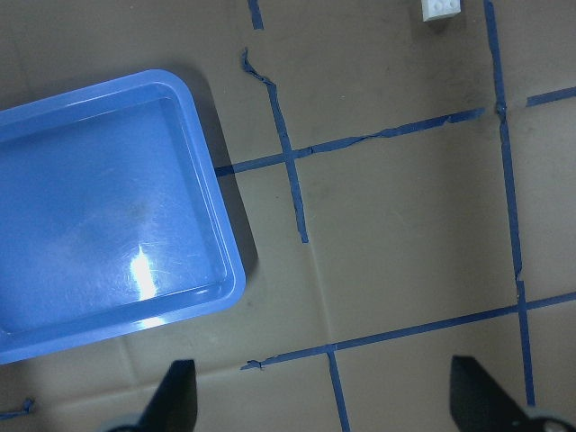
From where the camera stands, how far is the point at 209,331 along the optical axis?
1.666 ft

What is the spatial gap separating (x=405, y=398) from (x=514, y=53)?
1.385ft

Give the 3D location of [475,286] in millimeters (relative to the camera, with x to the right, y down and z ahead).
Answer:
(221, 84, 497)

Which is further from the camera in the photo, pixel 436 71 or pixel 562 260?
pixel 562 260

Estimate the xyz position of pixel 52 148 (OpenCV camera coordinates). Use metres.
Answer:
(-0.259, -0.073, 0.457)

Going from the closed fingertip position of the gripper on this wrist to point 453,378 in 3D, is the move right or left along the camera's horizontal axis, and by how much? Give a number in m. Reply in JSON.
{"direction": "right", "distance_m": 0.044}

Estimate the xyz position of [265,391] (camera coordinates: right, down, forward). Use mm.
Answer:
(-30, 220, 526)

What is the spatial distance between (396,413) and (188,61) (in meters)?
0.490

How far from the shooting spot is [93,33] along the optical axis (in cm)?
43.4

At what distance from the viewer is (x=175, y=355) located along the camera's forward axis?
51.5 cm

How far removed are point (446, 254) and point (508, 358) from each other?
163 mm

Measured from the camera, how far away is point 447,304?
50.2 centimetres

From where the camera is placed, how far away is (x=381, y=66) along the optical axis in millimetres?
442

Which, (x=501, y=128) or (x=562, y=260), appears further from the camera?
(x=562, y=260)

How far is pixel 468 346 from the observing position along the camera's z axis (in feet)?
1.689

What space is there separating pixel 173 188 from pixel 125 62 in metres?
0.140

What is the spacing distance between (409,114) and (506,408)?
1.263 feet

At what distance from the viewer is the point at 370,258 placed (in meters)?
0.489

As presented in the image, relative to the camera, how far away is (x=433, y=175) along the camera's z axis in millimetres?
468

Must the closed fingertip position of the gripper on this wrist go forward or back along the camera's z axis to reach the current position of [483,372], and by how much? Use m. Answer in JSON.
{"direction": "back", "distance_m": 0.029}

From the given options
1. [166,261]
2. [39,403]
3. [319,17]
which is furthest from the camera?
[39,403]

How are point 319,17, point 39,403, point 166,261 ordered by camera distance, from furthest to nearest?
1. point 39,403
2. point 166,261
3. point 319,17

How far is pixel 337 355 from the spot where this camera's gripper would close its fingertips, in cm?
37.6

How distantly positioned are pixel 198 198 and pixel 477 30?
0.347 metres

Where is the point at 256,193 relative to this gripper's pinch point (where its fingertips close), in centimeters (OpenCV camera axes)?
(-4.9, -8.4, 31.0)

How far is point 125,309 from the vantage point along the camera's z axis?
495mm

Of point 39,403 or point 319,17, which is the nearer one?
point 319,17
